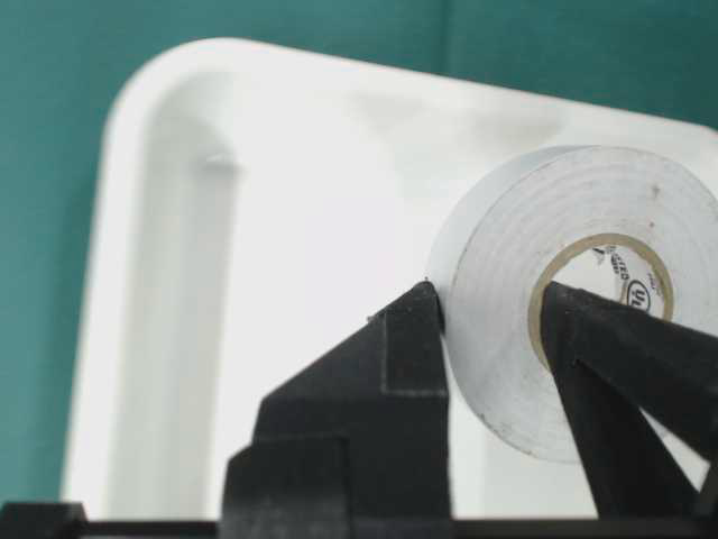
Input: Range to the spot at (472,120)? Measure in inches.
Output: 9.4 in
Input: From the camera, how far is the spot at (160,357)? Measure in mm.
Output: 223 mm
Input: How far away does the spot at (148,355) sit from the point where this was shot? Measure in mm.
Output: 212 mm
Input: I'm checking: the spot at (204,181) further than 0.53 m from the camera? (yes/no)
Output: no
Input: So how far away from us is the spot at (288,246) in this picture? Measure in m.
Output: 0.249 m
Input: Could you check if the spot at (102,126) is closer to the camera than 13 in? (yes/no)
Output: yes
